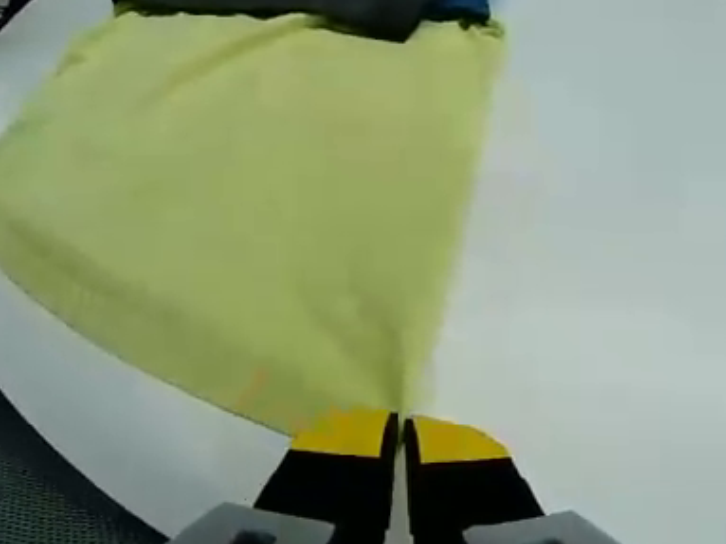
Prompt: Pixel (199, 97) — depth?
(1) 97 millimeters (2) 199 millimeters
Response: 2

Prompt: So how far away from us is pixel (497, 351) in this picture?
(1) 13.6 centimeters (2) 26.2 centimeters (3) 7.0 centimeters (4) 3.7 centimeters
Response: 1

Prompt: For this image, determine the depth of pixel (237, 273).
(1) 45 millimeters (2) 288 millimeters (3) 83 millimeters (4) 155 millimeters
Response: 4

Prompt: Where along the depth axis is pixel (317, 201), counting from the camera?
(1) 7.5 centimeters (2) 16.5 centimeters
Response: 2

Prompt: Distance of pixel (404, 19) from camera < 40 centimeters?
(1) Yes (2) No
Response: 1

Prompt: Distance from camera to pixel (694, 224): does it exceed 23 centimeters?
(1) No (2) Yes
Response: 1

